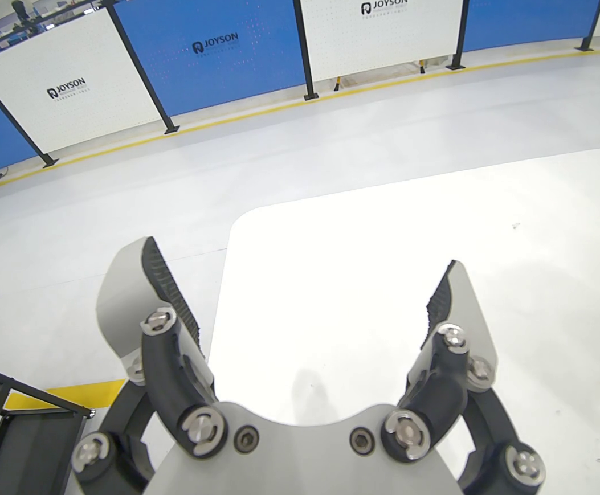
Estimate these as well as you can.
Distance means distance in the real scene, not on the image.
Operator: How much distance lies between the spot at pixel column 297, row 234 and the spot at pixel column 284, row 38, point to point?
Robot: 2.58 meters
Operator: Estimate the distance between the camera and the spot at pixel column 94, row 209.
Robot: 1.92 meters
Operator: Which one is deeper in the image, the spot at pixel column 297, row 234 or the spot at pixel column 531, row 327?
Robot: the spot at pixel column 297, row 234
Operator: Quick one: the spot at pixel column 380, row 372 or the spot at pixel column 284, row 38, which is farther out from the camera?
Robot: the spot at pixel column 284, row 38
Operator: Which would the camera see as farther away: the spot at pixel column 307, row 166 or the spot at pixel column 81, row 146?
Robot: the spot at pixel column 81, row 146
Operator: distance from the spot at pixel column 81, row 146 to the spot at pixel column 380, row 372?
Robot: 3.65 meters
